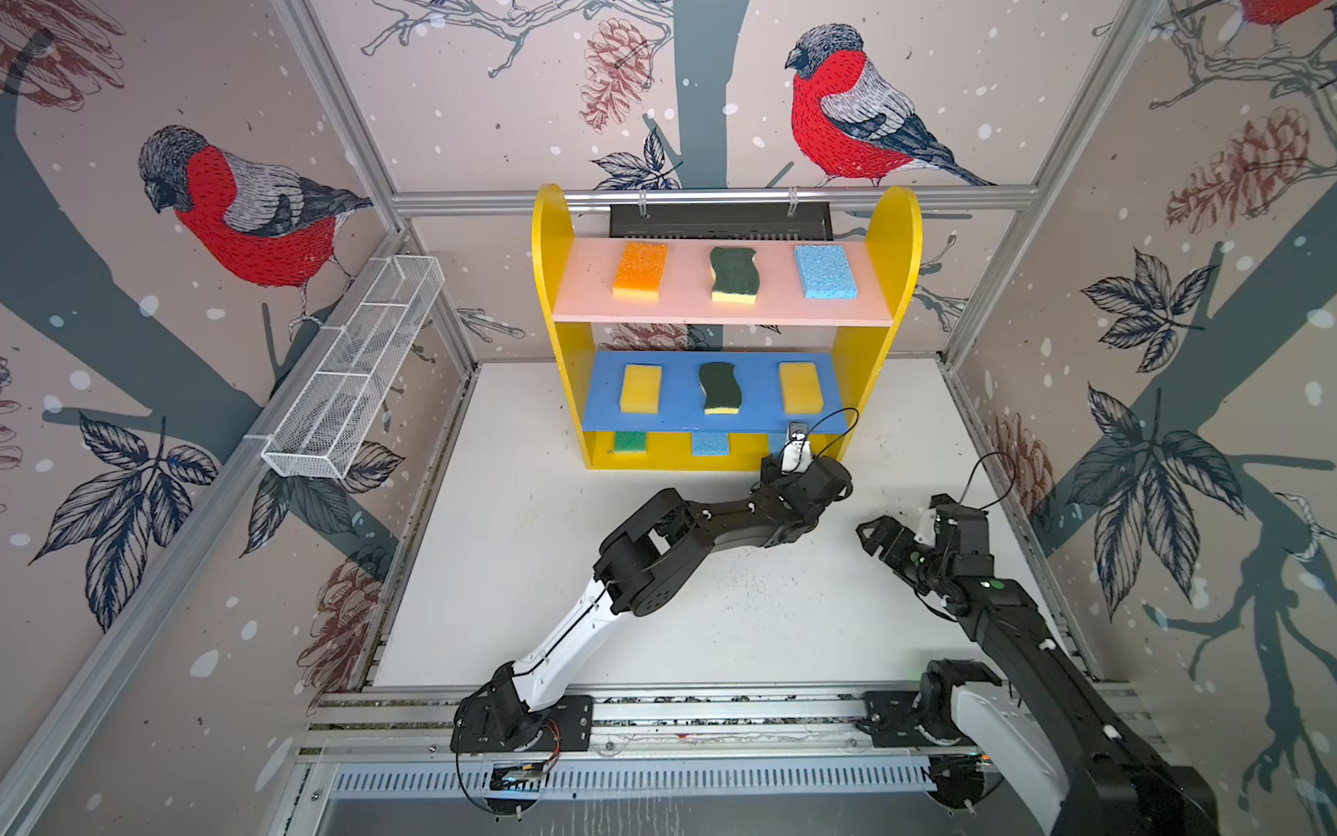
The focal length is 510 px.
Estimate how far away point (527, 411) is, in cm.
114.1
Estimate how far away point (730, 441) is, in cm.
105.2
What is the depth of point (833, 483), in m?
0.768
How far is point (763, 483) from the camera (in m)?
0.924
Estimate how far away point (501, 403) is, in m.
1.152
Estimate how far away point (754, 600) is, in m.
0.865
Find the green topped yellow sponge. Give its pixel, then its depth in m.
(627, 442), 1.051 m
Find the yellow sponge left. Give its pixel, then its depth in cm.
(640, 395), 94.5 cm
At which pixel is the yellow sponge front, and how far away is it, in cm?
(803, 394), 94.3 cm
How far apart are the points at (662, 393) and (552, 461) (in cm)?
28.4
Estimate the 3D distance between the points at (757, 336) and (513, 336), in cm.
59.4
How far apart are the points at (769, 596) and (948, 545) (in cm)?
32.2
